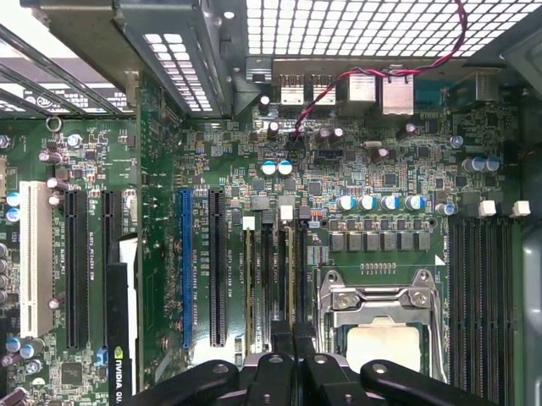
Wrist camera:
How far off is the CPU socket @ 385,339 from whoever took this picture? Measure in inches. 7.7 inches, roughly.
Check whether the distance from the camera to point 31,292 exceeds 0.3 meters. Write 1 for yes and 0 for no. 0
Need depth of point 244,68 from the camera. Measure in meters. It's roughly 0.173 meters from the lens.
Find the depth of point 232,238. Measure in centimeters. Looks like 19.9 centimeters.
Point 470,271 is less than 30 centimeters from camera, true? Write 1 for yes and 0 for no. 1
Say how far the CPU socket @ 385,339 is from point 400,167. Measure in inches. ~4.0 inches
